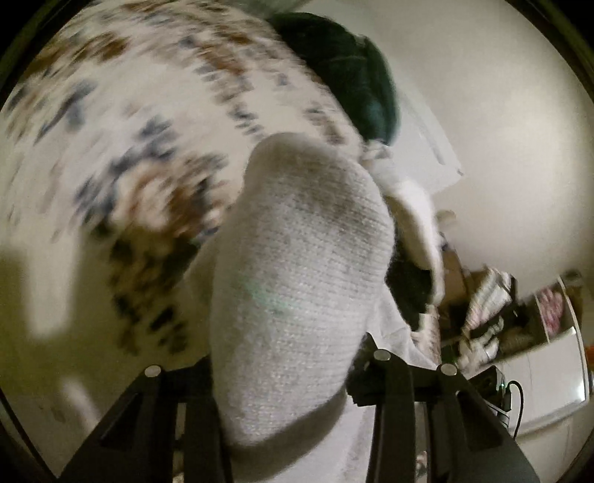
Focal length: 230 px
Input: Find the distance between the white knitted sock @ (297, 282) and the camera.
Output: 0.064 meters
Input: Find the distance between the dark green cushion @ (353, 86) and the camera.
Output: 0.810 meters
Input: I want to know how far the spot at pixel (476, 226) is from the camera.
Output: 1.649 meters
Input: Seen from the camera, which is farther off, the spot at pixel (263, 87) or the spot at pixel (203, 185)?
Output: the spot at pixel (263, 87)
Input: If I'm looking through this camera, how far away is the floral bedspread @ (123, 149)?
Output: 0.158 meters
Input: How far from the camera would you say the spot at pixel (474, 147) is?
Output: 1.262 meters
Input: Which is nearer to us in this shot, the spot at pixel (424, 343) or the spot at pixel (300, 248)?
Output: the spot at pixel (300, 248)
